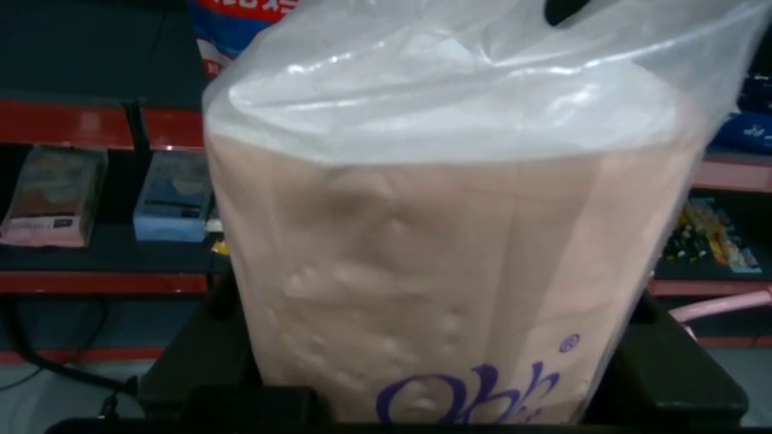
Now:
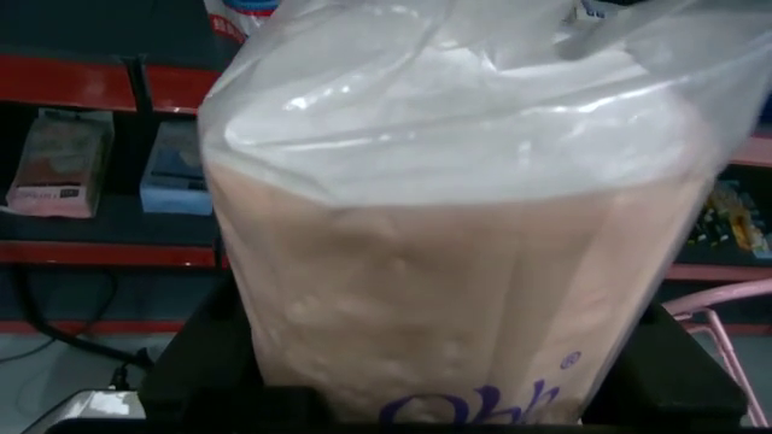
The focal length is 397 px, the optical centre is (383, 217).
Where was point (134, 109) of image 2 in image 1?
[131, 147]
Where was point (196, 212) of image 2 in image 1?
[188, 239]
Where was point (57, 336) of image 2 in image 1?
[45, 366]
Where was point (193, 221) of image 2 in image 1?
[185, 248]
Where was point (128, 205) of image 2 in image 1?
[121, 234]
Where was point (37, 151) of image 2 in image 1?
[32, 182]
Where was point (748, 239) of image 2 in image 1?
[725, 254]
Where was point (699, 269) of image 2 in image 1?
[680, 284]
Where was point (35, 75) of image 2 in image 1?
[38, 119]
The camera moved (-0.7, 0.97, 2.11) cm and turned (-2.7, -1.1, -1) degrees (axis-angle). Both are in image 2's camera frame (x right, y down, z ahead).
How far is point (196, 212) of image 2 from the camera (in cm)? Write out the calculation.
Match in image 1: (188, 239)
Lens distortion: small
With the camera's turn undone = (188, 239) rotated by (2.7, 1.1, 1) degrees = (197, 217)
Parallax in y = 217 - 212 = 5 px, too small to triangulate
Estimated depth ≈ 70.7 cm
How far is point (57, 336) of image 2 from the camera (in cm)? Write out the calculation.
Match in image 1: (45, 366)
Lens distortion: small
With the camera's turn undone = (45, 366) rotated by (2.7, 1.1, 1) degrees = (61, 337)
Parallax in x = 61 - 57 = 4 px, too small to triangulate
Estimated depth ≈ 92.9 cm
